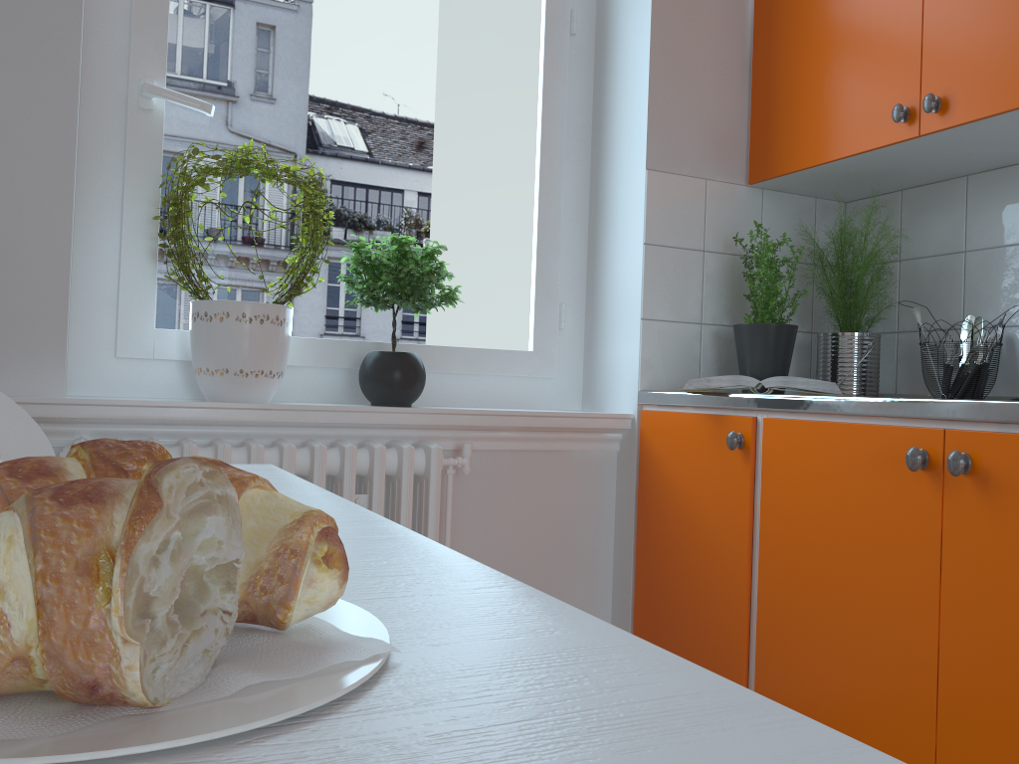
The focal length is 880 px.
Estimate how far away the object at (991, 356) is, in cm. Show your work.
Edge pixels: (995, 318), (982, 399)
Real span ≈ 18.4 cm
Span in the image = √((995 − 982)² + (399 − 318)²) = 82 px
Depth = focal length × real span / span in the image = 880 × 18.4 / 82 = 197.5 cm
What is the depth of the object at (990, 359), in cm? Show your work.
Edge pixels: (1001, 328), (978, 399)
Real span ≈ 16.5 cm
Span in the image = √((1001 − 978)² + (399 − 328)²) = 75 px
Depth = focal length × real span / span in the image = 880 × 16.5 / 75 = 193.6 cm
